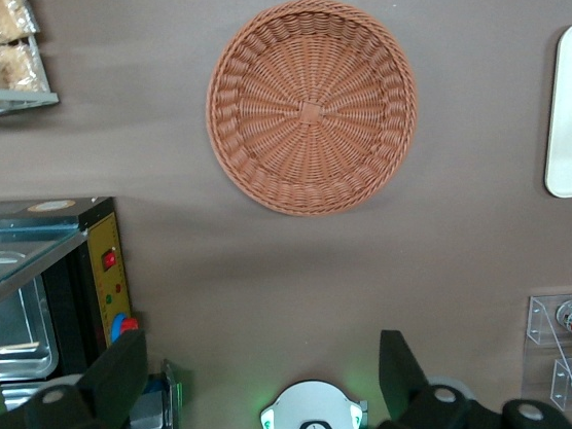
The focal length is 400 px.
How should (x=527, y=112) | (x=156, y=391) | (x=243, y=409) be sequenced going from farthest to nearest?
1. (x=243, y=409)
2. (x=156, y=391)
3. (x=527, y=112)

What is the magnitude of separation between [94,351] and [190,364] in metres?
0.20

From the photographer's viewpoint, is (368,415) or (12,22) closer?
(12,22)

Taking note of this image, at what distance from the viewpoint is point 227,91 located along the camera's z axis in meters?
0.56

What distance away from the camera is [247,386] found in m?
0.74

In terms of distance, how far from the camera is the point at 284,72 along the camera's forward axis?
1.894 feet

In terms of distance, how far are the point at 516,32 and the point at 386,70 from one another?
0.21m

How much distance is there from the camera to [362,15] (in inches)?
20.27

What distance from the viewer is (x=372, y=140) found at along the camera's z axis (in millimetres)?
599

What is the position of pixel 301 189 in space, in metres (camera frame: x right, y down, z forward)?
(0.025, -0.038, 0.613)

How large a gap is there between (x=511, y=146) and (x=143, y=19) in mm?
591

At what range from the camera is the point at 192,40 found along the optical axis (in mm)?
577

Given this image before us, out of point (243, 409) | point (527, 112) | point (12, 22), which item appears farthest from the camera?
point (243, 409)

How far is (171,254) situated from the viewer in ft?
2.19

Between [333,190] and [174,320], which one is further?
[174,320]

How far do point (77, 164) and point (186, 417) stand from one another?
19.53 inches

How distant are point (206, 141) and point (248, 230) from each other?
158 mm

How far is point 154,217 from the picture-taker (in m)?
0.65

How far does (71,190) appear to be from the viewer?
63.7 cm

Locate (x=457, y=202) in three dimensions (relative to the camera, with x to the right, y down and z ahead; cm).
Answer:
(28.1, -2.0, 64.5)

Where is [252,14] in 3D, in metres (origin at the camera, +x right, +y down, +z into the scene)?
(-0.048, -0.287, 0.568)

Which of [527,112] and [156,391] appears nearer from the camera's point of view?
[527,112]

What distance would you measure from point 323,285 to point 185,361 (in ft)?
0.94
